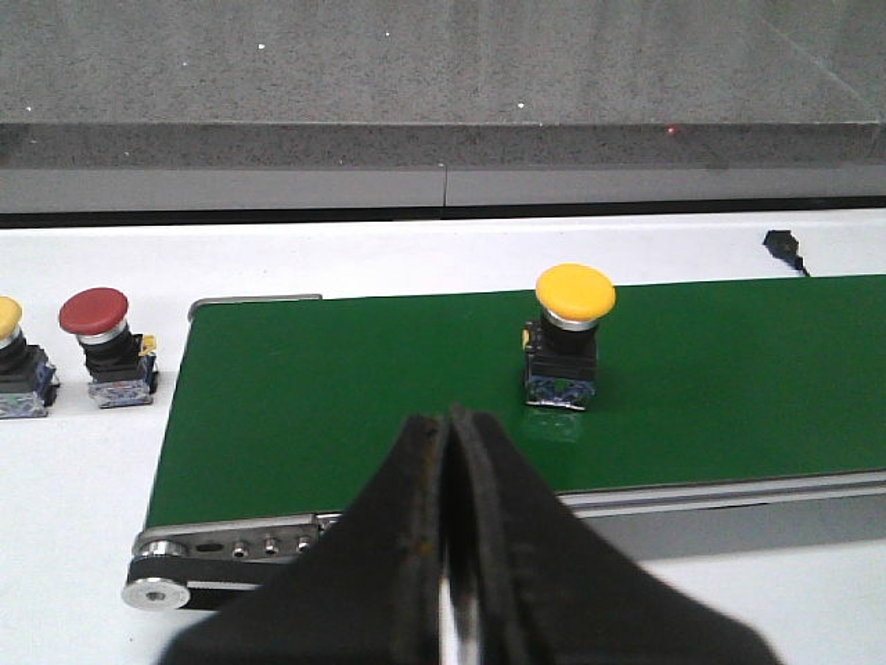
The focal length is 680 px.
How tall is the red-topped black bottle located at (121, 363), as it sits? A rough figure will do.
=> about 3 in
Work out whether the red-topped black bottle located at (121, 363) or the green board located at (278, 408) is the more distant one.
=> the red-topped black bottle
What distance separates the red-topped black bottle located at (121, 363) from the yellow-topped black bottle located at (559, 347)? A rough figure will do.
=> about 11 in
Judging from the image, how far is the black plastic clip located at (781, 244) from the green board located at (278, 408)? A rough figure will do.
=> about 18 in
